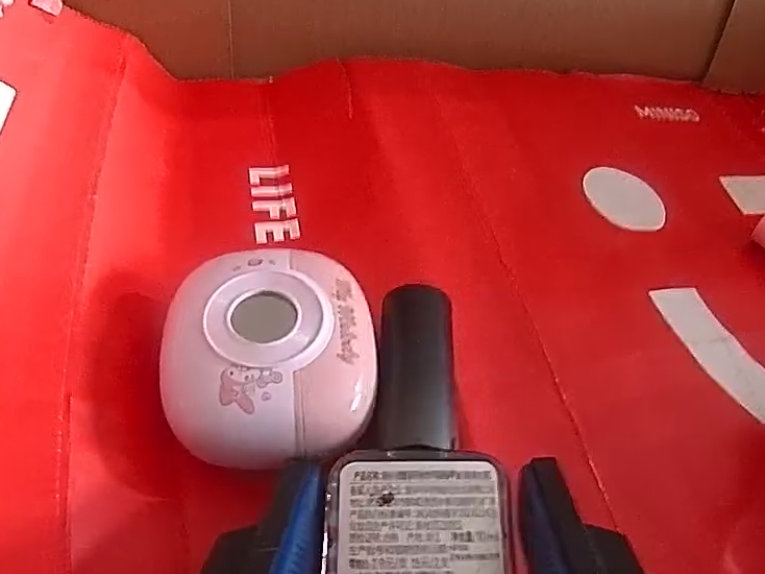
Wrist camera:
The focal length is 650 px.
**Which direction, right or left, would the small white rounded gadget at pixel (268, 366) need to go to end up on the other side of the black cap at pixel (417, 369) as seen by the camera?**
right

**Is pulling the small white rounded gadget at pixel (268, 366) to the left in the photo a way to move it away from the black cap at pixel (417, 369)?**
yes

